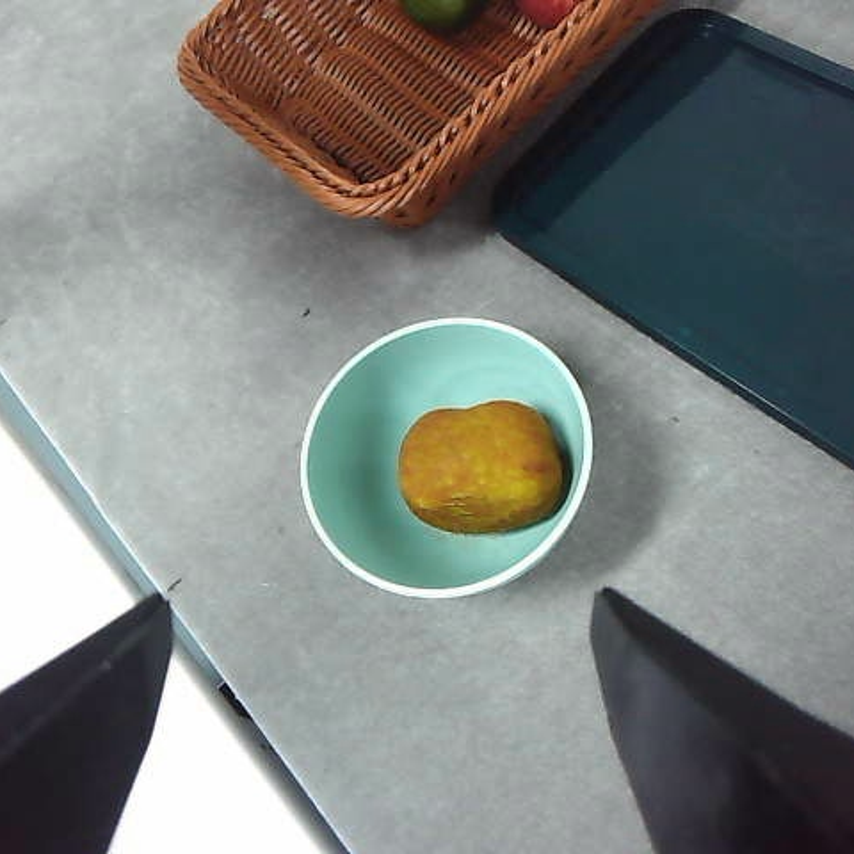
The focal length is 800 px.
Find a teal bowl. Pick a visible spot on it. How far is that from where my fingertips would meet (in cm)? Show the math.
Where the fingertips would meet: pixel (386, 617), depth ~ 12.3 cm
Teal bowl: pixel (427, 365), depth ~ 36.6 cm
Ahead = object depth - fingertip depth = 36.6 - 12.3 = 24.3 cm
Right of the fingertips ~ 2.1 cm
Down from the fingertips ~ -5.7 cm
Straight-line distance = sqrt(ahead**2 + right**2 + down**2) = sqrt(24.3**2 + 2.1**2 + (-5.7)**2) = 25.0 cm
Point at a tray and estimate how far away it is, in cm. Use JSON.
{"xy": [732, 191], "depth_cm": 38.3}
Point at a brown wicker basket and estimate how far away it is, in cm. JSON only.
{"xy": [379, 111], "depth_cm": 46.3}
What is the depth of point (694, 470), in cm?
34.3
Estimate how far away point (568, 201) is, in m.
0.41
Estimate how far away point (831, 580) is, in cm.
31.1
